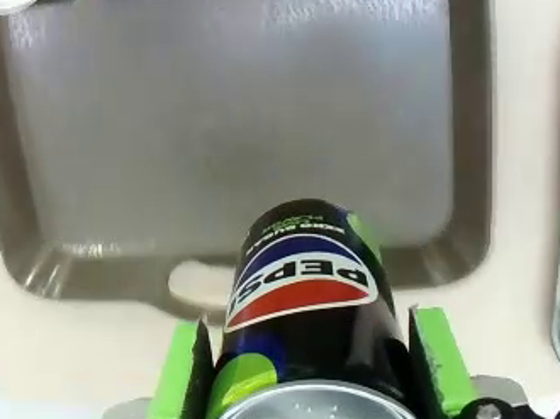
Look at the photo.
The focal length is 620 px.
Quick check: how far is the Pepsi can at (301, 290) from point (257, 173)?
A: 10.6 centimetres
B: 5.5 centimetres
C: 20.6 centimetres
D: 2.8 centimetres
C
does point (525, 273) exceed 15 centimetres in distance from the camera
A: No
B: Yes
B
what depth is the Pepsi can at (301, 290) at
A: 56.8 centimetres
B: 14.2 centimetres
C: 28.4 centimetres
D: 113.6 centimetres
B
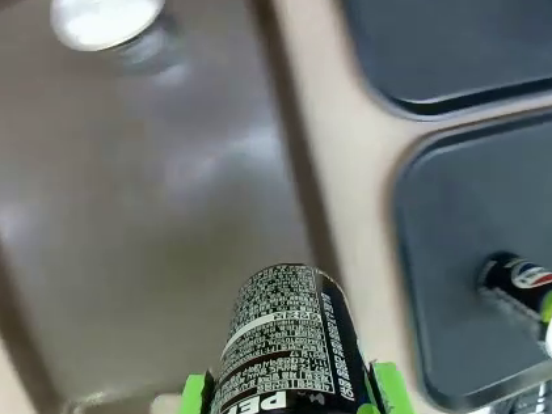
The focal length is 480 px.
Quick check: how far is the Pepsi can at (283, 337) from point (143, 134)?
A: 25.0 centimetres
B: 61.3 centimetres
C: 39.1 centimetres
A
does the brown tray at (8, 271) exceed 20 centimetres in distance from the camera
A: Yes
B: No
A
what depth is point (63, 193) at
A: 16.5 centimetres
B: 74.7 centimetres
C: 35.1 centimetres
D: 159.2 centimetres
C
